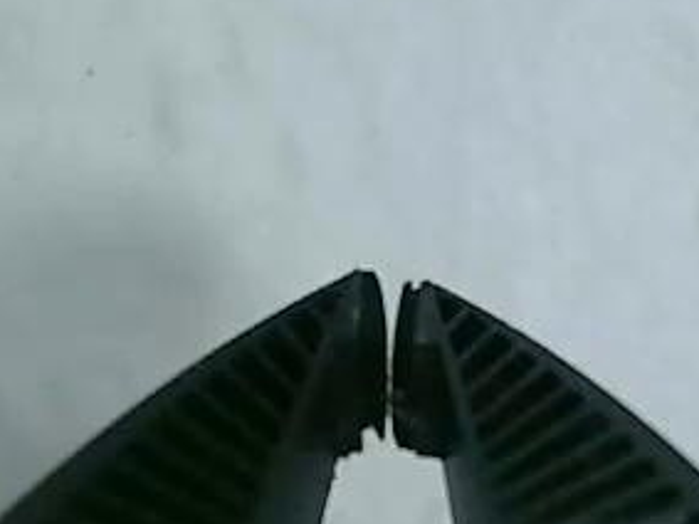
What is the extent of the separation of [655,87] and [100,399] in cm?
11.2

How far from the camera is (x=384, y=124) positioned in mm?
184

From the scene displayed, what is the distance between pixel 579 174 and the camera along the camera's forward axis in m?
0.198

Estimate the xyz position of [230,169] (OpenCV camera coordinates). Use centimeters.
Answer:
(-1.8, -1.4, 17.3)

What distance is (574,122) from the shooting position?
19.7cm

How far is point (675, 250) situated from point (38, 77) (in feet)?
0.380

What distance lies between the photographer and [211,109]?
17.2 centimetres

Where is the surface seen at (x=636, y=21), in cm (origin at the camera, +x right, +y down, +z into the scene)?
(5.3, -4.5, 20.1)

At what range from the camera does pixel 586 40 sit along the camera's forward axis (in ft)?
0.648

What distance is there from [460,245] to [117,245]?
0.057 meters

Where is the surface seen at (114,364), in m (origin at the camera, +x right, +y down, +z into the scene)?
(-0.033, 0.014, 0.165)

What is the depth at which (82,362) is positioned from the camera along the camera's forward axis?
0.535 ft

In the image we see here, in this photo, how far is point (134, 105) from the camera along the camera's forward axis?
16.7 centimetres

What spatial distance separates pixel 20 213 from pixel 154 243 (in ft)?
0.062

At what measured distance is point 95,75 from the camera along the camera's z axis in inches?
6.63

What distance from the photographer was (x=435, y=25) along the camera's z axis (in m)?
0.188
